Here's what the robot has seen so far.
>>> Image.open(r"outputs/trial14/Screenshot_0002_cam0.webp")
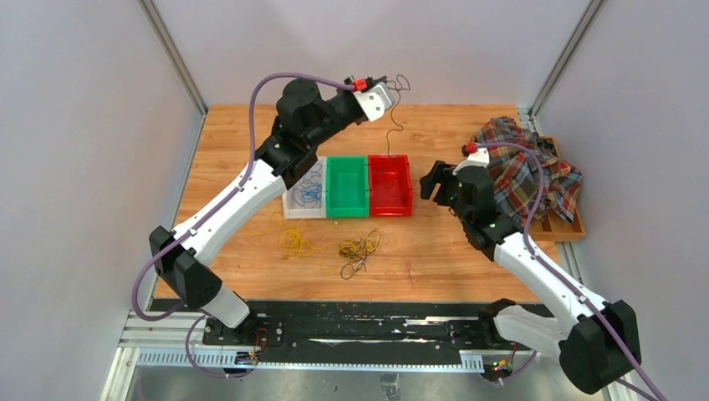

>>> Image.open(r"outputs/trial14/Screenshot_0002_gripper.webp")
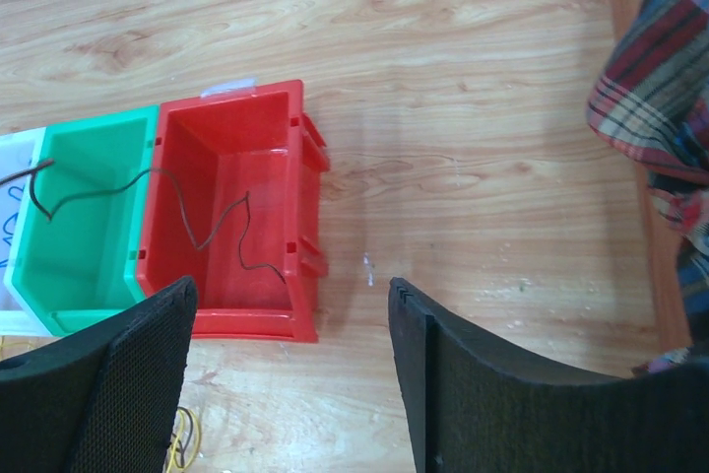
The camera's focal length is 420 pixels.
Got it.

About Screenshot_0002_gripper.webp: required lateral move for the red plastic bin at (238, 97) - Left
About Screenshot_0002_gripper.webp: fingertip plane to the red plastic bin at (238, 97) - 197 millimeters
